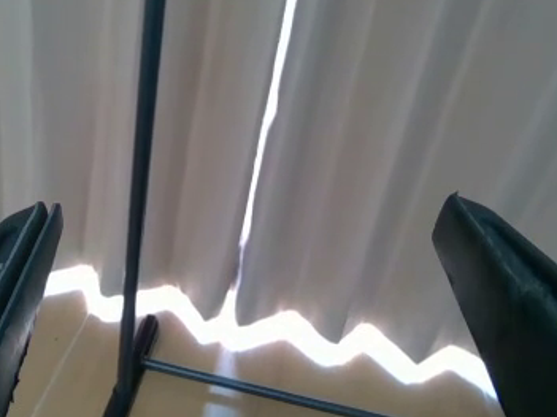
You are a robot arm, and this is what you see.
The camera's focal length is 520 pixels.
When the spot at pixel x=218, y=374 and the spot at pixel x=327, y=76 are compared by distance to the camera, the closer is the spot at pixel x=327, y=76.
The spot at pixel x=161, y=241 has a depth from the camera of 95 centimeters.
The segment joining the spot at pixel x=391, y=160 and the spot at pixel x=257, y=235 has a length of 26 centimeters.
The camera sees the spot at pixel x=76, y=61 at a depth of 81 centimeters.
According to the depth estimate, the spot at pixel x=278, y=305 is 102 centimeters from the camera.
